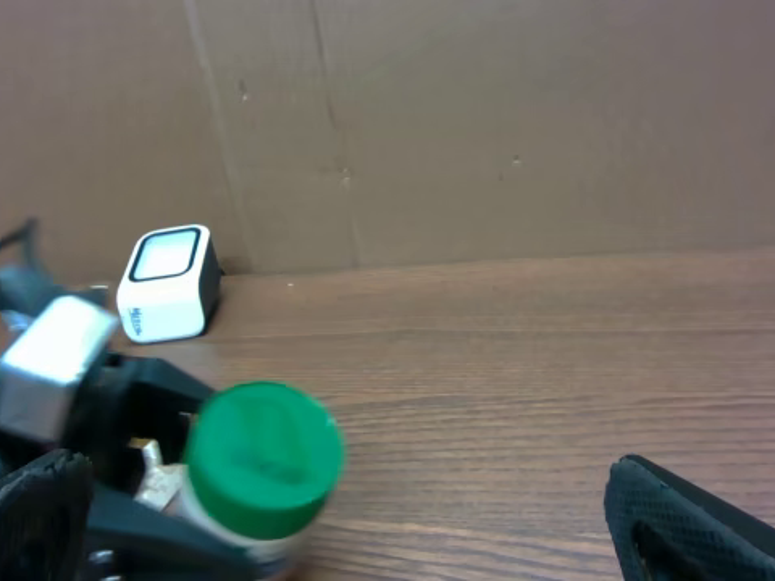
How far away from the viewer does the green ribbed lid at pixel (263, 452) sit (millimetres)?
Approximately 219mm.
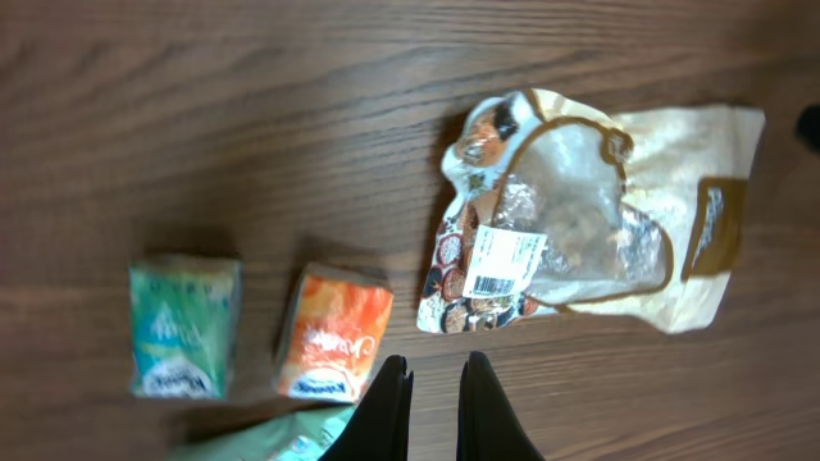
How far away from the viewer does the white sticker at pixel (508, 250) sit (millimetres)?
Approximately 239mm.
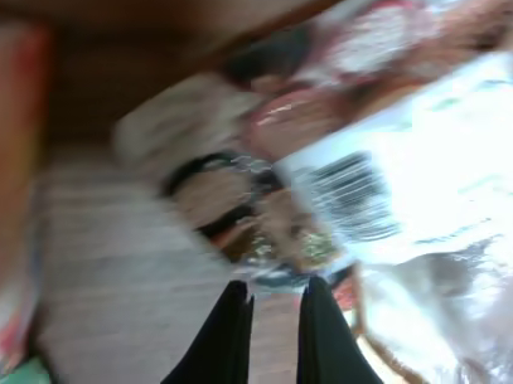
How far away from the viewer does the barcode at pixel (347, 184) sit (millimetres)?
Approximately 82mm.
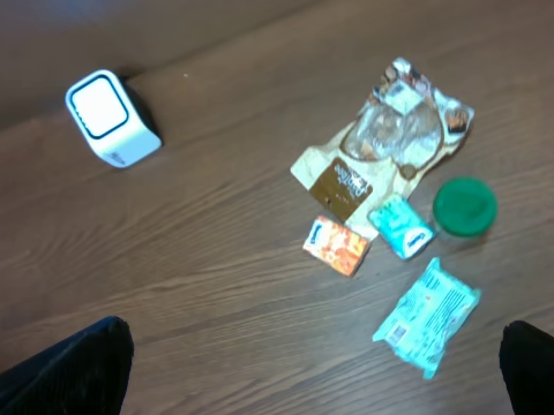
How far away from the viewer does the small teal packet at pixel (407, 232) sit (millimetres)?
Approximately 463mm.
